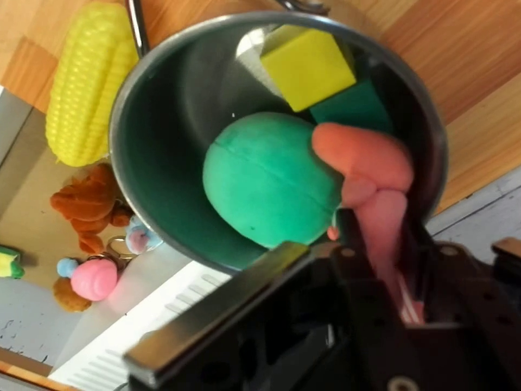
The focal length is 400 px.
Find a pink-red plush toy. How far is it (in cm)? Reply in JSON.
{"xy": [363, 152], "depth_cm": 15.9}
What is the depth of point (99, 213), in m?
0.34
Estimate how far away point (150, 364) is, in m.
0.08
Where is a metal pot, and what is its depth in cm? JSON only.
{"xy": [194, 86], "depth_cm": 19.0}
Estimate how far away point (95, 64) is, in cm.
17.0
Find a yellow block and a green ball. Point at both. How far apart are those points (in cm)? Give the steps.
Yellow block: pixel (307, 65), depth: about 16.7 cm
Green ball: pixel (271, 185), depth: about 16.9 cm
Gap in the image plane: about 5.2 cm
Depth gap = 16.9 - 16.7 = 0.2 cm
Straight-line distance = sqrt(gap in the image plane^2 + depth gap^2) = sqrt(5.2^2 + 0.2^2) = 5.2 cm
